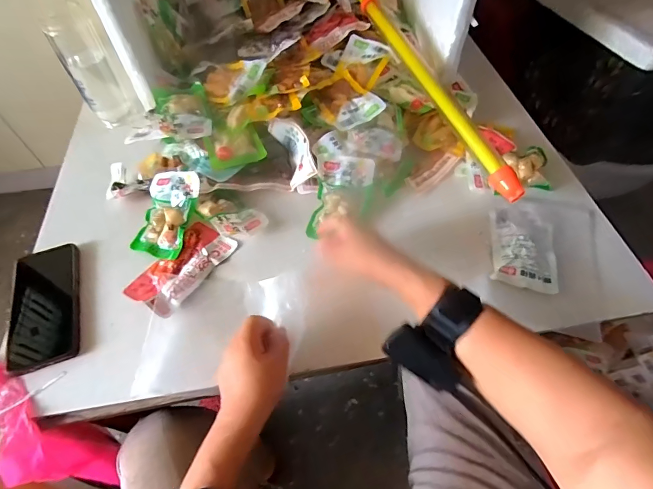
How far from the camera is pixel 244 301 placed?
45.8 cm

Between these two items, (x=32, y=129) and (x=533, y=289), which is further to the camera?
(x=32, y=129)

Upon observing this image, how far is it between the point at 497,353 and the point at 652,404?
600 millimetres

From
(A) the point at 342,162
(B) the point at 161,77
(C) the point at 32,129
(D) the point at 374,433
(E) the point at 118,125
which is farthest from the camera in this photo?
(C) the point at 32,129

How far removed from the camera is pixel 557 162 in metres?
0.596

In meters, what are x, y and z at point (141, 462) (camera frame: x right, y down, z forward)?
(-0.193, 0.228, 0.386)

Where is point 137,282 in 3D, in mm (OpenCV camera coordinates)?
(-243, 49, 475)

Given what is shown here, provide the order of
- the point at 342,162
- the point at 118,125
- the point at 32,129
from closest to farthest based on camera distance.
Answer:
the point at 342,162, the point at 118,125, the point at 32,129

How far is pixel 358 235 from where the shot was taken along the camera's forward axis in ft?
1.261

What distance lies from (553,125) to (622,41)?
0.961 feet

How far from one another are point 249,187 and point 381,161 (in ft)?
0.639

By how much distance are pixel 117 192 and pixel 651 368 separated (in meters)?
0.977

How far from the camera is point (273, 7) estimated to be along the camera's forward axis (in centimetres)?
69.9

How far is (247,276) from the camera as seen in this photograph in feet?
1.572

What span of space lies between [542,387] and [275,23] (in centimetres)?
69.0

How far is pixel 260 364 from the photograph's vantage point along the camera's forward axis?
1.149 ft

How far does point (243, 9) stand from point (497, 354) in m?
0.729

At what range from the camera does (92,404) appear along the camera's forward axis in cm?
40.7

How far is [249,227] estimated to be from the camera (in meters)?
0.515

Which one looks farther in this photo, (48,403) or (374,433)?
(374,433)

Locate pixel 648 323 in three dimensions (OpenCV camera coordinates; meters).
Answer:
(0.653, 0.161, 0.758)

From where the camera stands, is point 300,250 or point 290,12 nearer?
point 300,250

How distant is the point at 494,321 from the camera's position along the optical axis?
1.063 ft
